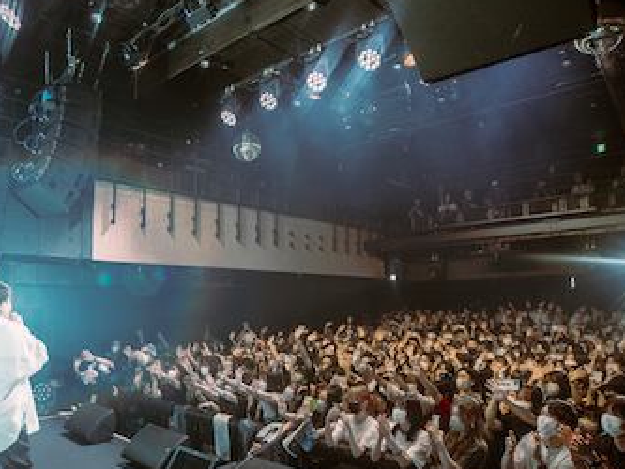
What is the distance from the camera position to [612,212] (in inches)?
448

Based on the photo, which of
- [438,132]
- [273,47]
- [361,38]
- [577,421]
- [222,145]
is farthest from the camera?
[438,132]

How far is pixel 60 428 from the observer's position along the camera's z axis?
5.21 m

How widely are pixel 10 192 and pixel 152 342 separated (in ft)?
14.8

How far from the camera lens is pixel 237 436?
415 cm

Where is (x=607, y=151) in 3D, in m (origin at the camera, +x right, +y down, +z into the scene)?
(6.90, -1.96, 12.72)

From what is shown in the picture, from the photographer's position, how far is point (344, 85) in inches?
291

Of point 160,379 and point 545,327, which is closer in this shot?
point 160,379

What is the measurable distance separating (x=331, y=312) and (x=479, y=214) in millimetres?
4821

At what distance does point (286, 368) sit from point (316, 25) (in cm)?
475

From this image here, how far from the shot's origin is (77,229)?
6.95 meters

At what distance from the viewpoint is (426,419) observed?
4428 millimetres

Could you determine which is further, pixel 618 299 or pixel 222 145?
pixel 618 299

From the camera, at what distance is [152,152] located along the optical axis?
331 inches

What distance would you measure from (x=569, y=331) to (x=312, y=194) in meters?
6.28

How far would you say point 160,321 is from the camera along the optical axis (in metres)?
9.66

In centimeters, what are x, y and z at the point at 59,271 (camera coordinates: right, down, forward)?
(-470, 67, 769)

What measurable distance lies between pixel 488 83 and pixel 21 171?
26.4 ft

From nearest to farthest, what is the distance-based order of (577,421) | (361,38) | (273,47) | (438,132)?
1. (577,421)
2. (361,38)
3. (273,47)
4. (438,132)

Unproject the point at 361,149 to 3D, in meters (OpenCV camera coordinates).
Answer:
(1.10, -2.17, 12.39)

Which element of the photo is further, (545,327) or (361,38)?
(545,327)

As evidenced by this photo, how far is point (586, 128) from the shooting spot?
11.5 m

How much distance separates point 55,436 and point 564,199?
11943 mm
